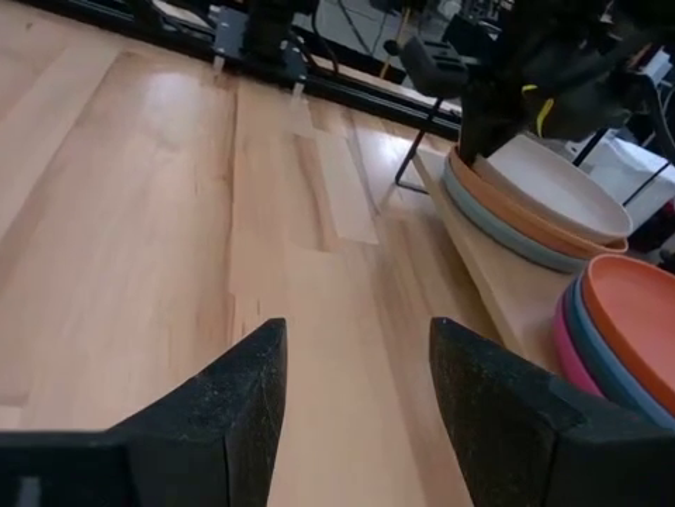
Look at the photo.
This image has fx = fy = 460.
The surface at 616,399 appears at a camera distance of 24.9 cm.
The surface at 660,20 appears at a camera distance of 26.4 cm.
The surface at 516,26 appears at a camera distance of 33.1 cm.
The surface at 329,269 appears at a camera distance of 36.7 cm.
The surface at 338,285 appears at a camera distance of 35.8 cm.
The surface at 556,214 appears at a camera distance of 37.7 cm.
